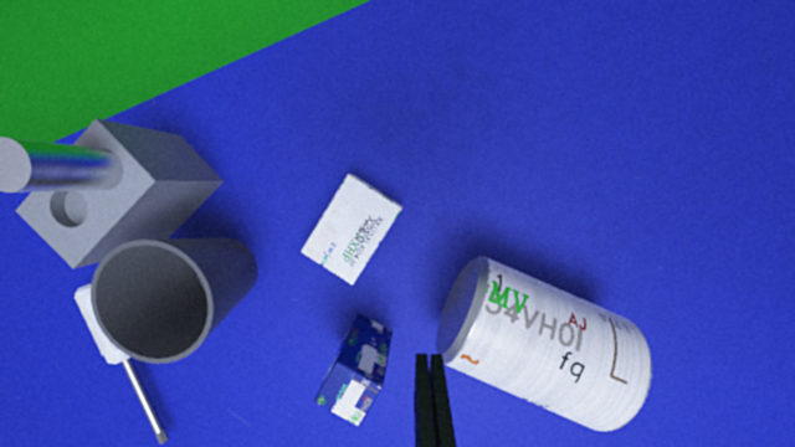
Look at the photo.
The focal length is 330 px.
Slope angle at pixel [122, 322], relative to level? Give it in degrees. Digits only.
81
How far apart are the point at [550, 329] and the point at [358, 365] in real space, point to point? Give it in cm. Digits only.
11.3
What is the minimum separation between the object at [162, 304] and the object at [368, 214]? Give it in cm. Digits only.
4.2
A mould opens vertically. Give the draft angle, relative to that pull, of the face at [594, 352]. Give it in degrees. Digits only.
63
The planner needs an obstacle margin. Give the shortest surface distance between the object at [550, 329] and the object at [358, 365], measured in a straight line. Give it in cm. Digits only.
3.3
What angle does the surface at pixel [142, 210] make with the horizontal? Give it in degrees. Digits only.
90
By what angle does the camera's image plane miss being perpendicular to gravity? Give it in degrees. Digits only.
8
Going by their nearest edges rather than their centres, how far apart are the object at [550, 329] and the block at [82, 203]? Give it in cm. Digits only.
19.5
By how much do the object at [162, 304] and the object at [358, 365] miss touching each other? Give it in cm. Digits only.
7.3
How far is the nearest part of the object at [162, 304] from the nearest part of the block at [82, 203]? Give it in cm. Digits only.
1.4
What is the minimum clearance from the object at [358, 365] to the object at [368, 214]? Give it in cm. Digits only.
2.8
